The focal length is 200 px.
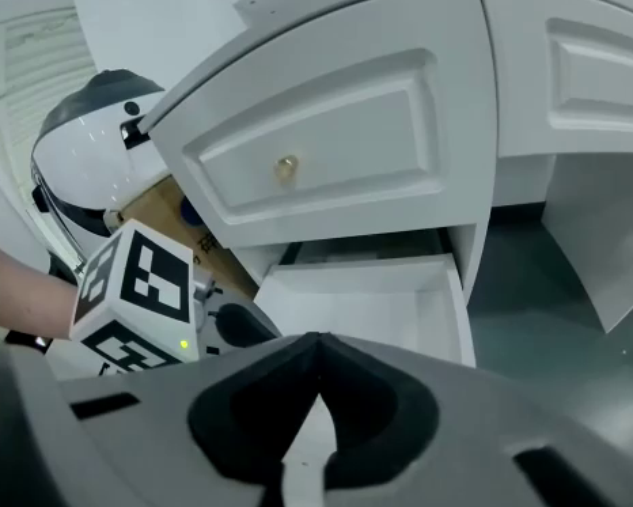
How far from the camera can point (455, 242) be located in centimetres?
30.7

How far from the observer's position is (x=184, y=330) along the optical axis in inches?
4.40

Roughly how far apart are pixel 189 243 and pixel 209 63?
32.8 centimetres

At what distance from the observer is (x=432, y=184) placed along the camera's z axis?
0.573 ft

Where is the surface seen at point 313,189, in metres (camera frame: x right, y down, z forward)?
(-0.004, -0.069, 0.215)

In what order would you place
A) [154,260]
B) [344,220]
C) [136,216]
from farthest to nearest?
[136,216], [344,220], [154,260]

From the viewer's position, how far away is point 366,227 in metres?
0.228

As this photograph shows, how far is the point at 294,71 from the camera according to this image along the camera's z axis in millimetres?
133

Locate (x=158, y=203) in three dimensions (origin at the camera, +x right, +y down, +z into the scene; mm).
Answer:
(-286, -85, 310)

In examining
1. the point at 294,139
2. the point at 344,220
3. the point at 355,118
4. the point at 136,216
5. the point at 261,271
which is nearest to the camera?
the point at 355,118

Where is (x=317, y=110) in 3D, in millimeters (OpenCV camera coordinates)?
(0, -124, 154)

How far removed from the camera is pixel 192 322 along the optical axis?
4.73 inches

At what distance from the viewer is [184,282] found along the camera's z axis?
0.432 feet

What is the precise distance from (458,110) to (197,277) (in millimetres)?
250

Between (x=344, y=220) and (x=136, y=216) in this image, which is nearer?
(x=344, y=220)

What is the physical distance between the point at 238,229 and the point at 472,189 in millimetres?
295

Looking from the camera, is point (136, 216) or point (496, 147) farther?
point (136, 216)

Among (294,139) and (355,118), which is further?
(294,139)

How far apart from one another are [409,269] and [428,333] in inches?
4.22

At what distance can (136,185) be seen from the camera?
462 mm

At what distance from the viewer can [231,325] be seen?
0.656ft

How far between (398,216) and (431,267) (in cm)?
15.1

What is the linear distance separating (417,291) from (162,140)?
1.534ft
